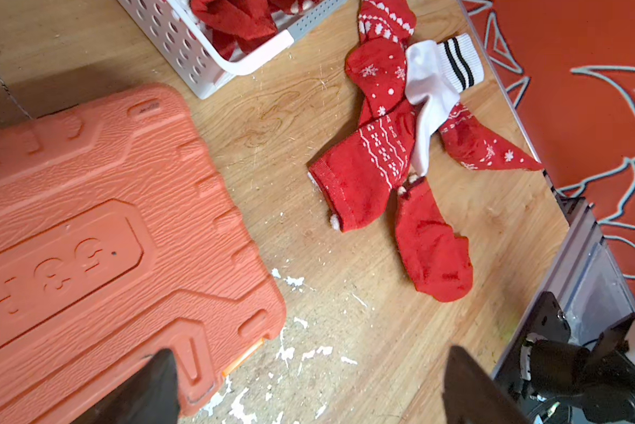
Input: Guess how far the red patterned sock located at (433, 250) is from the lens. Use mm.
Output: It's about 405 mm away.
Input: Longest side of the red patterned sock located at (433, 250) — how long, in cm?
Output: around 13.8 cm
